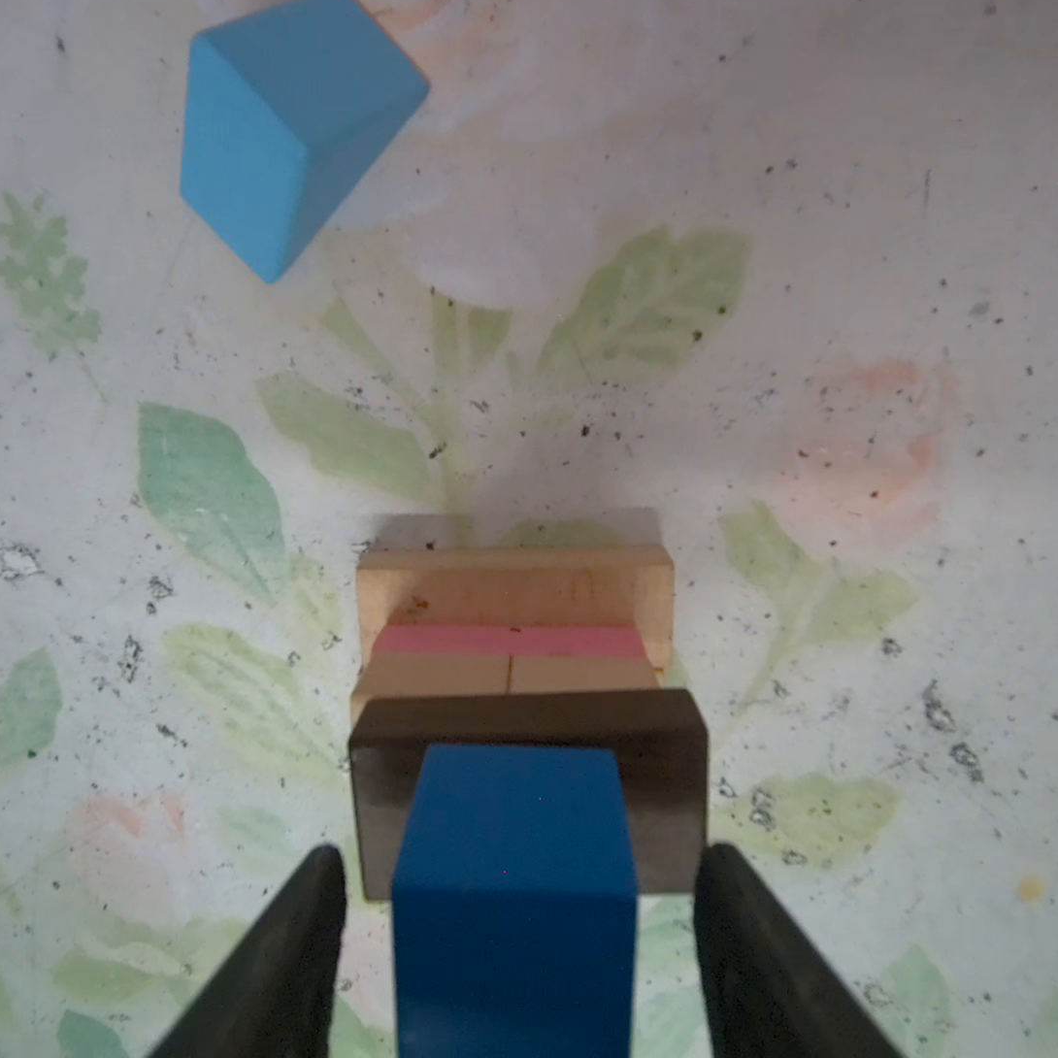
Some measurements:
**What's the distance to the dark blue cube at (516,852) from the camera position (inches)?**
3.3

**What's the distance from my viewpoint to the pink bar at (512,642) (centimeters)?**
14.4

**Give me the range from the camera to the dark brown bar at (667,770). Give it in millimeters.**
107

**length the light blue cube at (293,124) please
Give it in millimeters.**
55

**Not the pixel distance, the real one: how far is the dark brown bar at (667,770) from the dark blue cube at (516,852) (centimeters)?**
3.4

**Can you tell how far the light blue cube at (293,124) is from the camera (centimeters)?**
12.2

